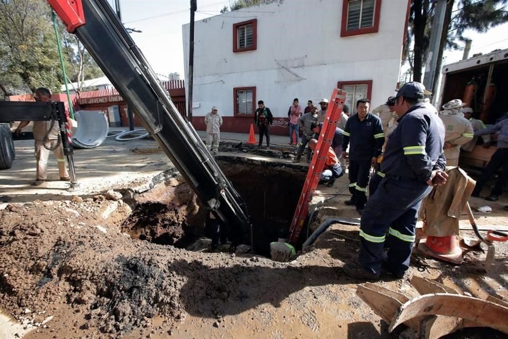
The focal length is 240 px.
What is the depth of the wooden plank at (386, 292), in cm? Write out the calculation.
Edges: (367, 282), (407, 301)
Physical size ≈ 31.5 cm
Size in the image = √((407 − 367)² + (301 − 282)²) = 44 px
Depth = focal length × physical size / size in the image = 240 × 31.5 / 44 = 171.8 cm
